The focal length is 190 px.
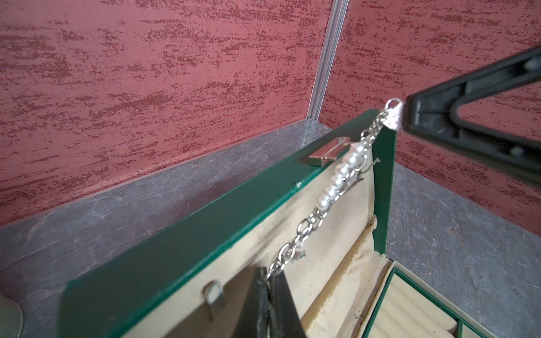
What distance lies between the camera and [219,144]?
1.668 feet

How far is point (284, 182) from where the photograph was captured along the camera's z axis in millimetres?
87

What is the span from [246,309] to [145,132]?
393 mm

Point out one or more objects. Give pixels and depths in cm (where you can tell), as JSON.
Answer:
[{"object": "chain", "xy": [310, 222]}, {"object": "lid", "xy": [205, 222]}, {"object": "hook", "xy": [215, 293], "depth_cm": 8.2}]

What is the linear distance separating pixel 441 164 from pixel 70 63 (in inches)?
30.70

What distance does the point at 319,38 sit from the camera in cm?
57.6

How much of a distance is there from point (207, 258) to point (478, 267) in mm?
452

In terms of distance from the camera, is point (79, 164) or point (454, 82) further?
point (79, 164)

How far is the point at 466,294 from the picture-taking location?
0.272 m

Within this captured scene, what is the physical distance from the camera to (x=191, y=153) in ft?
1.511

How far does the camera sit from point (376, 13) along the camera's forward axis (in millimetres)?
500

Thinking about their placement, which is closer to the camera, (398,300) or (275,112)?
(398,300)

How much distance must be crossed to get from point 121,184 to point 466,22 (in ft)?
2.493

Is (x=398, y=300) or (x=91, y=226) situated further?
(x=91, y=226)

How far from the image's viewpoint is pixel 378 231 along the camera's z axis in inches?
9.04

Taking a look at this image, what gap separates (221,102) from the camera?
449 mm

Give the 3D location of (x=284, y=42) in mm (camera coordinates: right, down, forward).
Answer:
(41, -304, 491)

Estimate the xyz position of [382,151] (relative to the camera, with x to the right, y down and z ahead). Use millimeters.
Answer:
(116, -16, 194)
